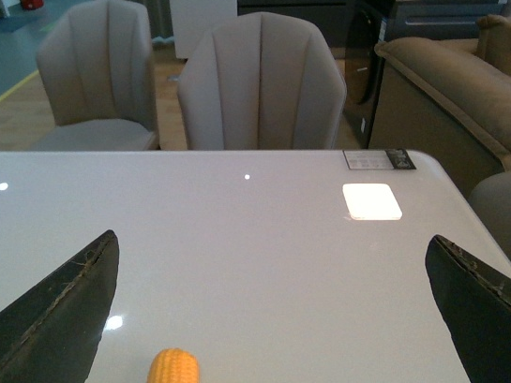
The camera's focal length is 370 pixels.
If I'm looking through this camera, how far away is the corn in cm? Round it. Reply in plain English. The distance between the camera and the corn comes out to 34 cm.
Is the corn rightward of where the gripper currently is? No.
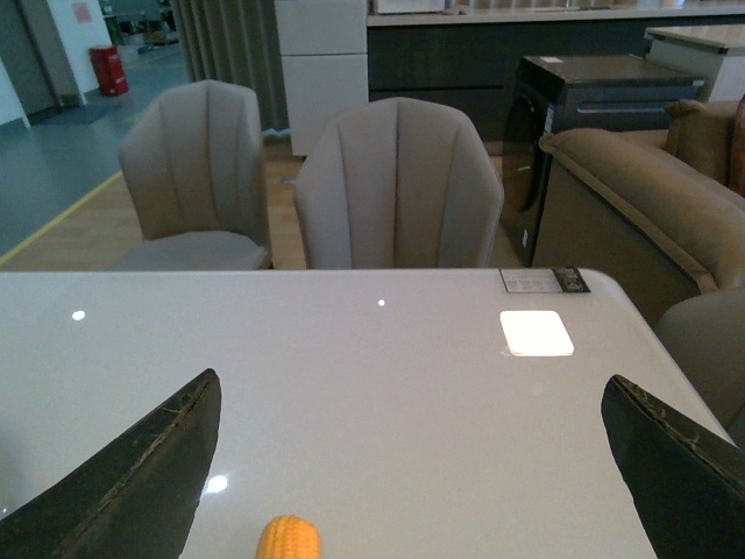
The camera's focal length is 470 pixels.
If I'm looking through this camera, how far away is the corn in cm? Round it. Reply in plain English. The distance between the camera and the corn comes out to 34 cm.
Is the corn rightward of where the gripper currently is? No.
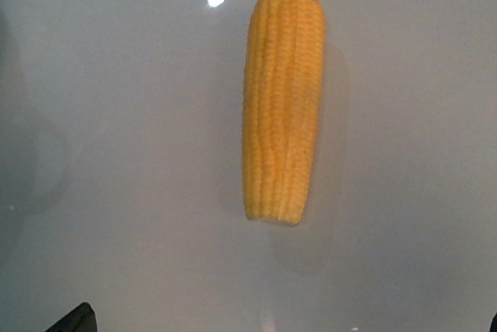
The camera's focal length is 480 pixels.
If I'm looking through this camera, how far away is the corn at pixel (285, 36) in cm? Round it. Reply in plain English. The distance between the camera and the corn comes out to 27 cm.
